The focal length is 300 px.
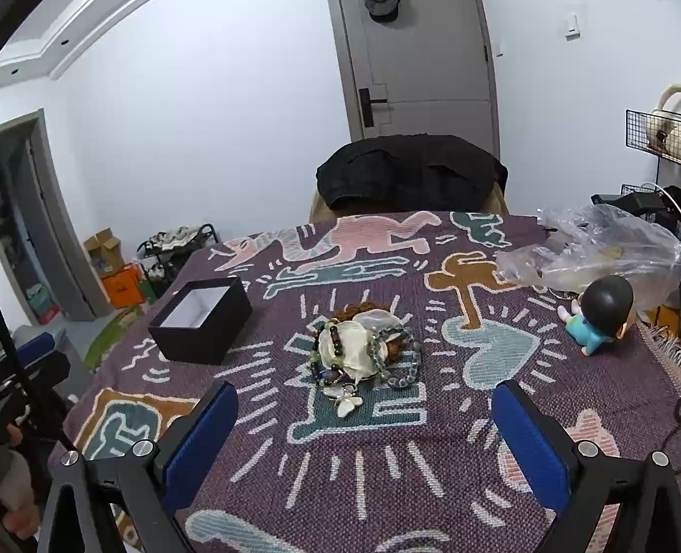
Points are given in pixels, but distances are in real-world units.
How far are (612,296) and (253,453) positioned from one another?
370mm

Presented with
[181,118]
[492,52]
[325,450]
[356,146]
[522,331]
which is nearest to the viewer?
[325,450]

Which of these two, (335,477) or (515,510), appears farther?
(335,477)

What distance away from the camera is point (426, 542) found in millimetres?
142

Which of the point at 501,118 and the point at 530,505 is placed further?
the point at 501,118

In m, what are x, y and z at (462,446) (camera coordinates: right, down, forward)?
(0.096, 0.135, 0.203)

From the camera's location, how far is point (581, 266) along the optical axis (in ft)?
0.881

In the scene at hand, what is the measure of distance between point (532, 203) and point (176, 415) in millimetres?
1600

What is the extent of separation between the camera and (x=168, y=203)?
6.256ft

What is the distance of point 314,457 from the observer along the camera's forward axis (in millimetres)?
222

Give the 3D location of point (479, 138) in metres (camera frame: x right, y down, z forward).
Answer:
(0.809, -0.840, 1.551)

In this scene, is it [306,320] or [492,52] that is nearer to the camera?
[306,320]

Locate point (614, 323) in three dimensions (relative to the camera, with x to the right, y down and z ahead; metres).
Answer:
(0.258, 0.040, 0.199)

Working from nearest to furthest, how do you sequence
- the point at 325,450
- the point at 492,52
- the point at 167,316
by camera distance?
the point at 325,450, the point at 167,316, the point at 492,52

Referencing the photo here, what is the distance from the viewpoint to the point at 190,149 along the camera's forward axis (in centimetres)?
171.9

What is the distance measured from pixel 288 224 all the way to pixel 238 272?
142.6 cm

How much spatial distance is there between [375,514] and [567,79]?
1.336 meters

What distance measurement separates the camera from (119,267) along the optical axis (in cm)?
211.5

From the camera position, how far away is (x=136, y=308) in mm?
2183

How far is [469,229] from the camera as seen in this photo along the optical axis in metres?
0.528

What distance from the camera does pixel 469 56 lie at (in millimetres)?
1298

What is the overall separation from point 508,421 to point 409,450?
0.520 feet

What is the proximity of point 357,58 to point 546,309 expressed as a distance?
1664 millimetres
